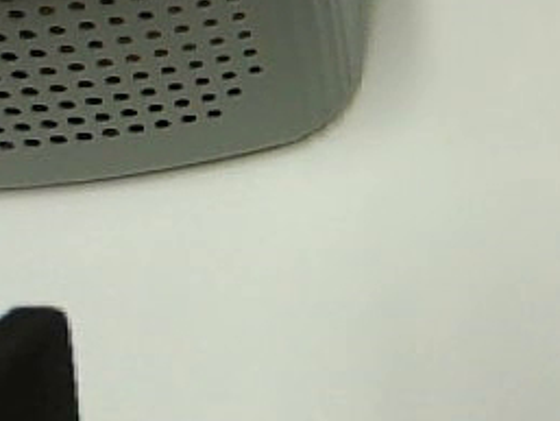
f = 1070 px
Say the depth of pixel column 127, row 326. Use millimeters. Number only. 430
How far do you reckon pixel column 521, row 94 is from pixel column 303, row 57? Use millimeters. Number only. 104
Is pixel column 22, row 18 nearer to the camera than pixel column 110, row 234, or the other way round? pixel column 22, row 18
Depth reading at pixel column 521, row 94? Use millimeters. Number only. 458
